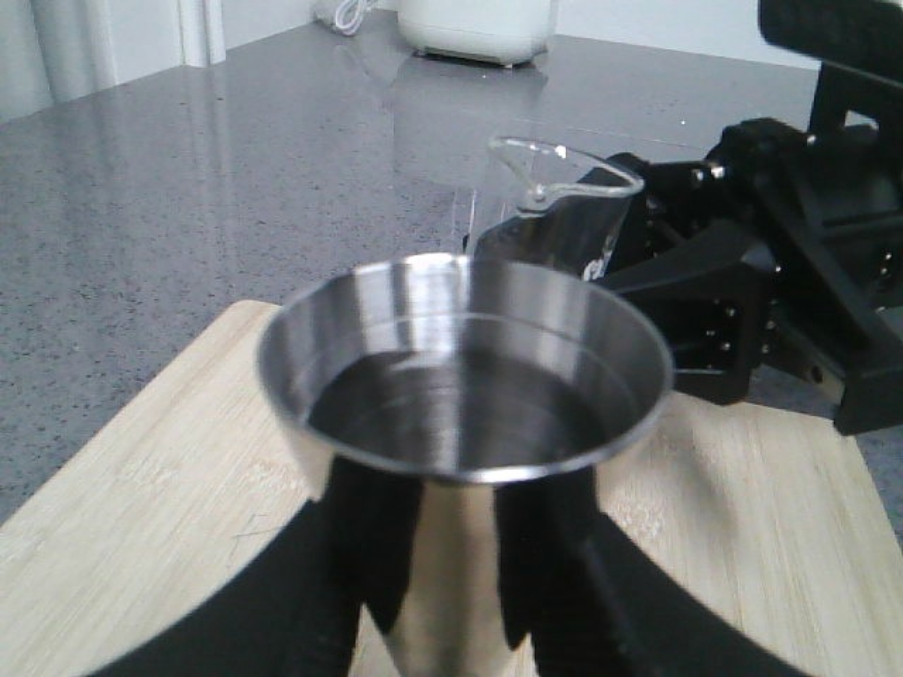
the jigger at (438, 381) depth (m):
0.106
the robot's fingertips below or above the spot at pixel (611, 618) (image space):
above
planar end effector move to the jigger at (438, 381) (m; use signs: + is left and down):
[+0.002, -0.024]
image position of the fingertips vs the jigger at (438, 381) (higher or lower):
lower
